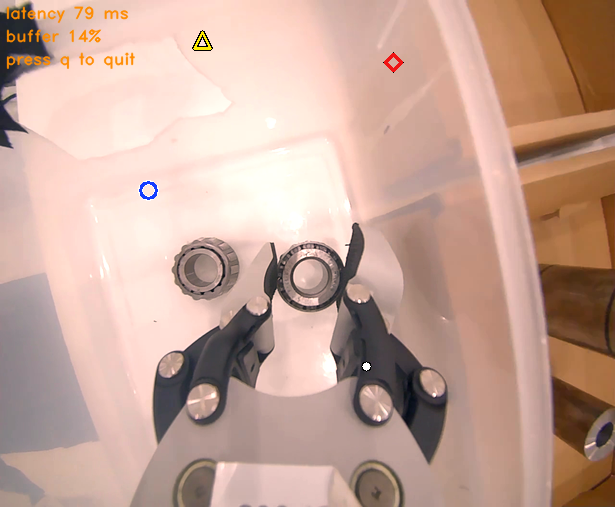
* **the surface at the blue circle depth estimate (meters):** 0.147
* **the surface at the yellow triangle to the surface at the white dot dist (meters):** 0.211
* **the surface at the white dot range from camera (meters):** 0.064
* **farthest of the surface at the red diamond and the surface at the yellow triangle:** surface at the yellow triangle
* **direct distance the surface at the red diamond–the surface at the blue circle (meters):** 0.152
